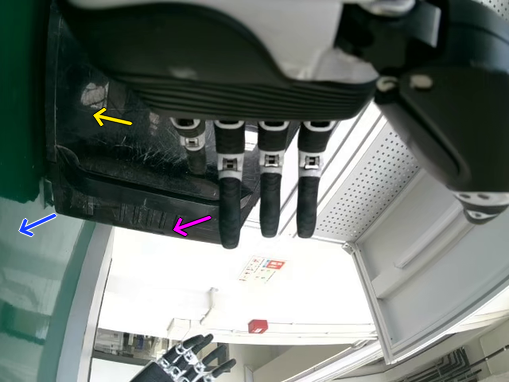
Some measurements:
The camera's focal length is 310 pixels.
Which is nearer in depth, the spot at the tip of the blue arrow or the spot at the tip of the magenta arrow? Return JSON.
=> {"estimate": "spot at the tip of the blue arrow"}
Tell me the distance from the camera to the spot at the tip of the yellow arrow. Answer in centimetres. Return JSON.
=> {"estimate_cm": 24.7}
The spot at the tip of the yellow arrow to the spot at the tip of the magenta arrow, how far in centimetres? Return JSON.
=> {"estimate_cm": 16.8}
